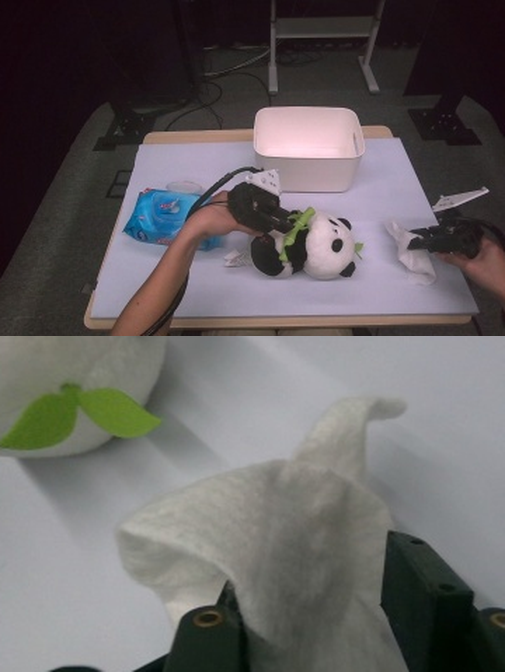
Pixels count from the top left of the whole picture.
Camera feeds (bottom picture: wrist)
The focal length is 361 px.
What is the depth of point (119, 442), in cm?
19.6
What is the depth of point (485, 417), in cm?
15.4
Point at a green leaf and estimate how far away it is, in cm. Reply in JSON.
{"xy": [73, 412], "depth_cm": 15.1}
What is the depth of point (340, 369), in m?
0.179
